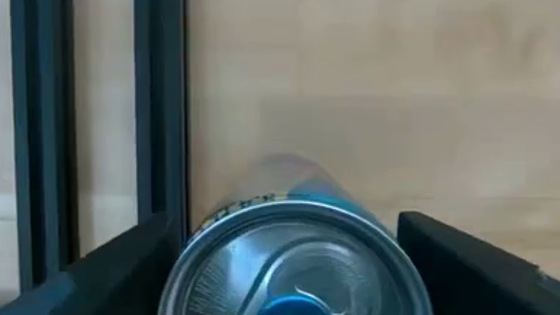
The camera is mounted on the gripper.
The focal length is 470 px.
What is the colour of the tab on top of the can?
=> Blue
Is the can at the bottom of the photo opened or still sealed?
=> The can appears to be still sealed.
Tell me the distance from the viewpoint to pixel (128, 253). A rough figure will do.
=> About 3 inches from the camera.
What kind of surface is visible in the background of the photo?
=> A light wooden surface
Is the camera more than 6 inches away from pixel (301, 9)? Reply YES or NO.
=> YES
I'd like the distance from the camera to the upright silver can @ (292, 311). A rough figure will do.
=> 3 inches, roughly.
Compare pixel (183, 301) with pixel (135, 89): which one is closer to the camera?
=> Pixel (183, 301) is nearer the lens.
